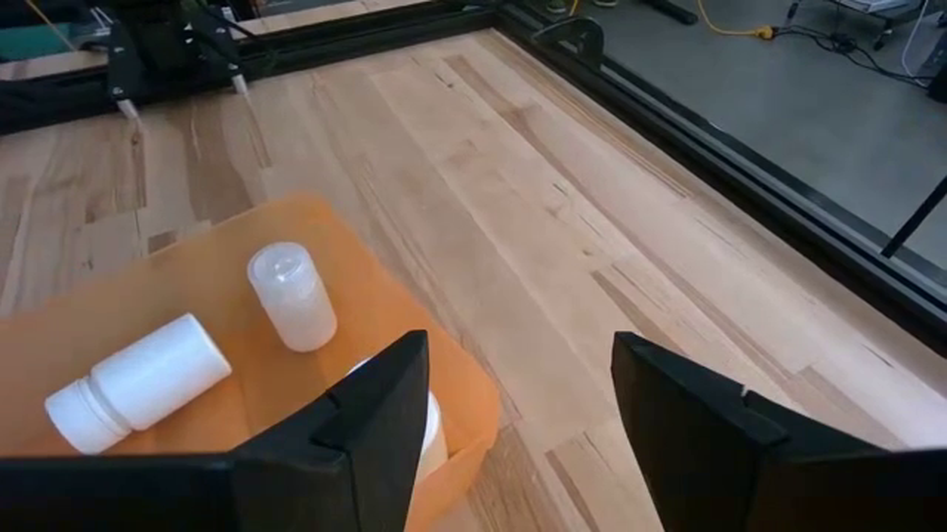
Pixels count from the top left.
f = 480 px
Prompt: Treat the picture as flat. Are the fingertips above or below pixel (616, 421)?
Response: above

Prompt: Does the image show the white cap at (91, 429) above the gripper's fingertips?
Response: no

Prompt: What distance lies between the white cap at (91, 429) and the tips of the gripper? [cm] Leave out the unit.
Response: 22.9

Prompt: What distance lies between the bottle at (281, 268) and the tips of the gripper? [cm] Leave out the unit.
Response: 17.6

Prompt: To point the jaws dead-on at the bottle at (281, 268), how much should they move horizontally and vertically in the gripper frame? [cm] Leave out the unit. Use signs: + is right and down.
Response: [-11.3, 3.0]

